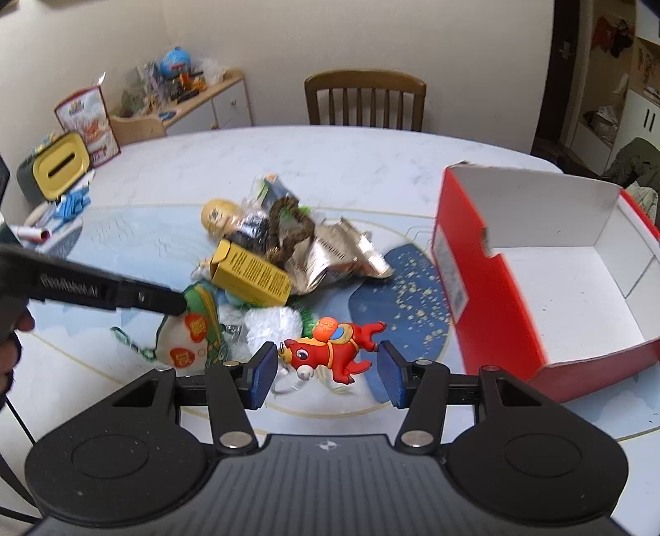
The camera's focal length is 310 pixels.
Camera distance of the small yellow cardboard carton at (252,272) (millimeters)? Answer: The small yellow cardboard carton at (252,272) sits about 272 mm away.
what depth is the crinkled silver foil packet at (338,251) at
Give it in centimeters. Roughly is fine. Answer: The depth is 30 cm.
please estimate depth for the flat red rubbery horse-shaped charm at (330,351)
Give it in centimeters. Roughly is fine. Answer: The depth is 14 cm.
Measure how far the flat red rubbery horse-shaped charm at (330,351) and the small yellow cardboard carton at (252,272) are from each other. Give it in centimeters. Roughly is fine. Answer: Roughly 15 cm.
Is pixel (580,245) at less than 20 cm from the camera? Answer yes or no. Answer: no
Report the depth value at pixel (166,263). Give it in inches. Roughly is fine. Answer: Its depth is about 14 in.
